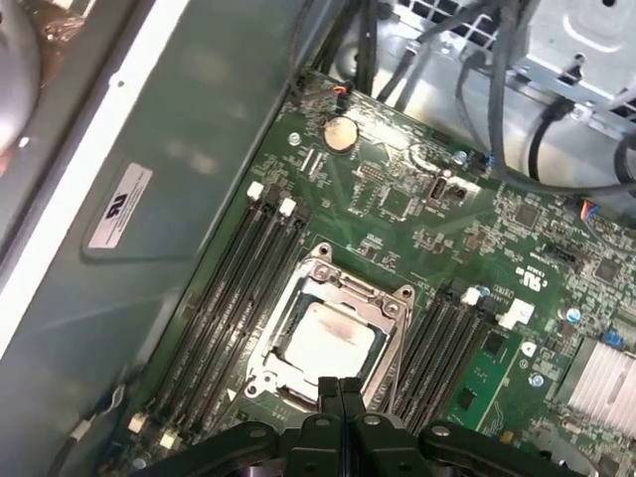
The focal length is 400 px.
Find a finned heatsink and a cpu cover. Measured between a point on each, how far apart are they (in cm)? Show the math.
Finned heatsink: at (598, 373), depth ≈ 22.5 cm
Cpu cover: at (350, 288), depth ≈ 23.1 cm
Difference in the image plane ≈ 15.1 cm
Depth difference = 23.1 - 22.5 = 0.6 cm
Distance = √(difference in the image plane² + depth difference²) = √(15.1² + 0.6²) = 15.1 cm
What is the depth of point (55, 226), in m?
0.089
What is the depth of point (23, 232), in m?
0.089
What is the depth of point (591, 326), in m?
0.235
